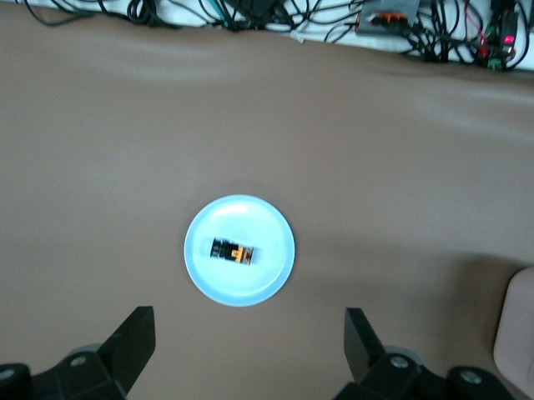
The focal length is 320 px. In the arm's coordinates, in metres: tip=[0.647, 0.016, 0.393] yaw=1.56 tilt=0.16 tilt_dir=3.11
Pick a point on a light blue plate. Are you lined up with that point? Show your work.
Light blue plate: pixel (244, 220)
Going straight down, the gripper lands at: (263, 255)
Gap right in the image ≈ -0.034 m
Gap up in the image ≈ 0.061 m
Image right, in the arm's axes = (cos(yaw), sin(yaw)) = (cos(1.56), sin(1.56)) = (0.011, 1.000)
Image up, in the arm's axes = (-sin(yaw), cos(yaw)) = (-1.000, 0.011)
Move = gap right * image right + gap up * image up = -0.034 * (0.011, 1.000) + 0.061 * (-1.000, 0.011) = (-0.061, -0.033) m
Goal = tip + move = (0.647, 0.016) + (-0.061, -0.033) = (0.586, -0.017) m
Length of the move = sqrt((-0.061)^2 + (-0.033)^2) = 0.069 m
Lined up (within 0.02 m)? 0.069 >= 0.02, so no
